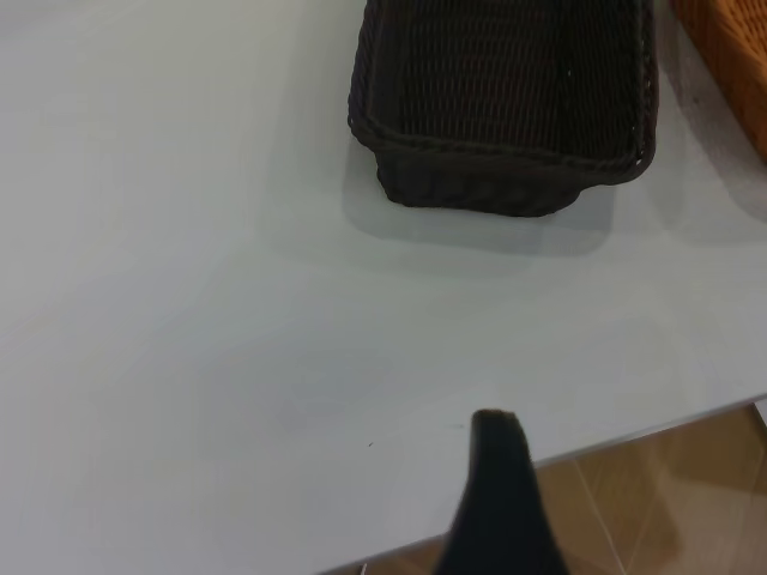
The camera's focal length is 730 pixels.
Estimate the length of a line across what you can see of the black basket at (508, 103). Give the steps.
Actual size: about 20.1 cm
Edges: (349, 108), (657, 108)
Size in pixels = 657 - 349 = 308 px
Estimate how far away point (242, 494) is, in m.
0.465
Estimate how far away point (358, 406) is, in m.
0.491
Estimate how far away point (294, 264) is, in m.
0.541
